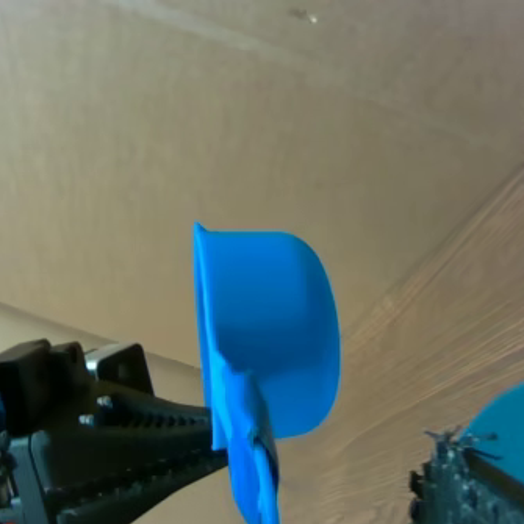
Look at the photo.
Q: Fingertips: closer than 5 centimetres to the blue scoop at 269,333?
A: No.
